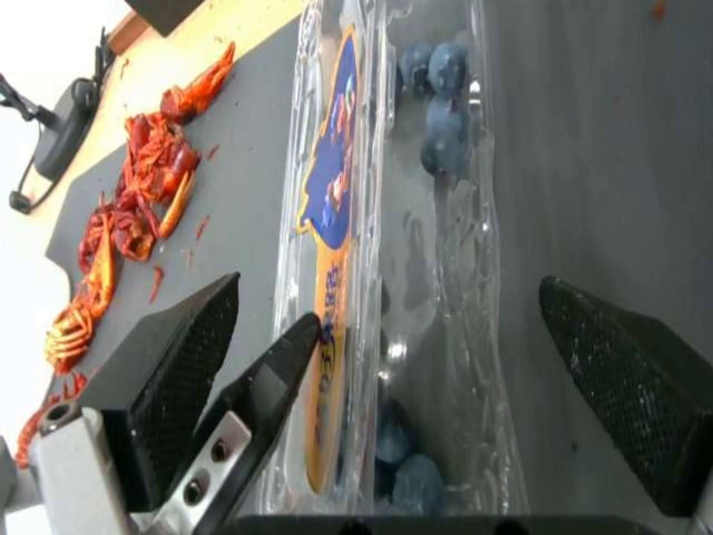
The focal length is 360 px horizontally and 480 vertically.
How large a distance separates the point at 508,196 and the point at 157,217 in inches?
12.39

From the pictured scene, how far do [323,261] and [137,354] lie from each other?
8.0cm

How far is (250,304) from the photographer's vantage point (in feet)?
0.78

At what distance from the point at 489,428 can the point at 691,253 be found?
82mm

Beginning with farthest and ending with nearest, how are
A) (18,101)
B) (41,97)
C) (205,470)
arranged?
(41,97) > (18,101) > (205,470)

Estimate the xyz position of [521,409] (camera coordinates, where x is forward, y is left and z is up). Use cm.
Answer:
(13.6, -6.2, -4.0)

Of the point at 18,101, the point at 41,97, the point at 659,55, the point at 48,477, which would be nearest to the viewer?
the point at 48,477

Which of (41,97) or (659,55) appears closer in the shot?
(659,55)

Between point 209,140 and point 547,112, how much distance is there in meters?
0.28

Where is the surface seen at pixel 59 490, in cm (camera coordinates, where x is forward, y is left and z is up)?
(6.2, 5.1, -2.9)

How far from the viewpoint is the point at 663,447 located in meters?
0.07

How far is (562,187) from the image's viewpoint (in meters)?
0.15

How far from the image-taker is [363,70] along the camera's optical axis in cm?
16.9

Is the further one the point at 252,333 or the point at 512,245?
the point at 252,333

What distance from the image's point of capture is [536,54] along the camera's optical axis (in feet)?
0.58

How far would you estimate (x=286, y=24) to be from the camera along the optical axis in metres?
0.32

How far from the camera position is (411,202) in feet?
0.63

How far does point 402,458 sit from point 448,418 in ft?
0.08

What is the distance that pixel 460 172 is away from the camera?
0.18m

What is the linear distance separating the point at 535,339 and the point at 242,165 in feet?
0.78

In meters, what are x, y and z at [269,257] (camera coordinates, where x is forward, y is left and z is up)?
(0.241, 0.058, 0.006)

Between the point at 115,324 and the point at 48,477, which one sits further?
the point at 115,324

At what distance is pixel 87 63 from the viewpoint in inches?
27.39
